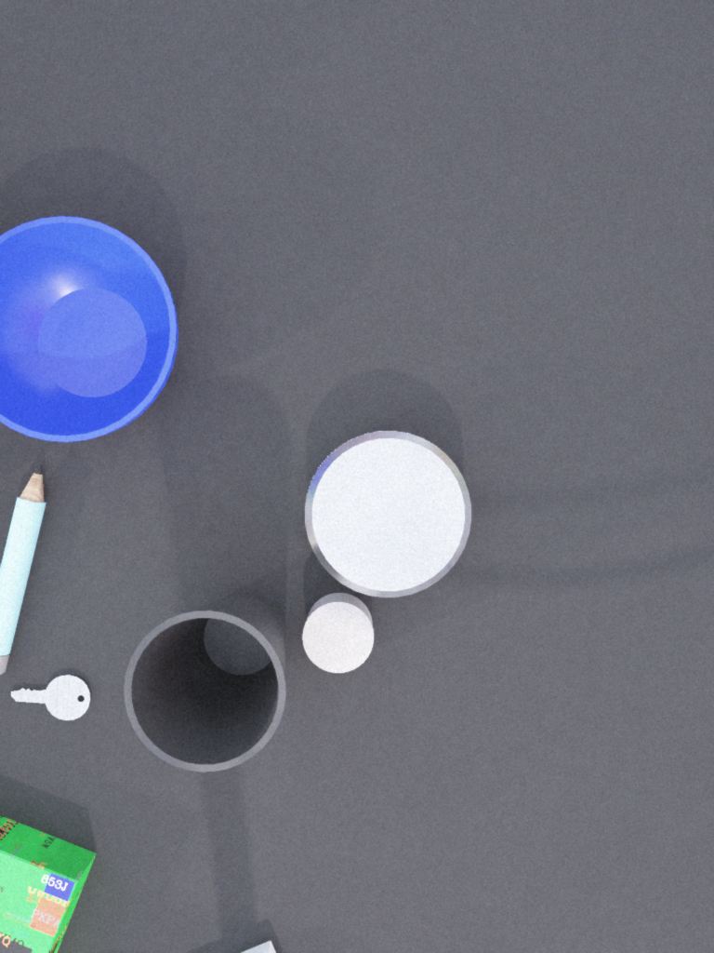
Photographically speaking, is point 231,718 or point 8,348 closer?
point 231,718

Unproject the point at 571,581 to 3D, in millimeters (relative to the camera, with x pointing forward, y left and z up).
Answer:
(397, -118, -58)

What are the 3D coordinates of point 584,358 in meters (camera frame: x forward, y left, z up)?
(0.395, -0.125, 0.065)

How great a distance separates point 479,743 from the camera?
15.67 inches

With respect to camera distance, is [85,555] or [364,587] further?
[85,555]

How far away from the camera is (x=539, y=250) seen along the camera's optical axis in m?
0.394

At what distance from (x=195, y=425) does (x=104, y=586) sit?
102mm

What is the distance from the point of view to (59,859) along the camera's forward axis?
0.382 m

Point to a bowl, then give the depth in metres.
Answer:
[80,329], 0.391 metres

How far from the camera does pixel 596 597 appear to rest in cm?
39.7

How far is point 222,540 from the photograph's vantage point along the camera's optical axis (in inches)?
15.61

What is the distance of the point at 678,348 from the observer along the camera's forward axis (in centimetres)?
39.5

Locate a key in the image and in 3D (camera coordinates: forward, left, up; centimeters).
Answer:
(60, 696), at (39.5, 16.3, -12.1)

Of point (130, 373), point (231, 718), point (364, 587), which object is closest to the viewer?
point (231, 718)

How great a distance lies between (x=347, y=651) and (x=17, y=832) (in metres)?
0.208

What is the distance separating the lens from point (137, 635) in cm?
39.7

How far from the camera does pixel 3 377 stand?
0.374 meters

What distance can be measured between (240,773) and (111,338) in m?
0.250

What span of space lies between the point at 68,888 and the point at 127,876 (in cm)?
3.7
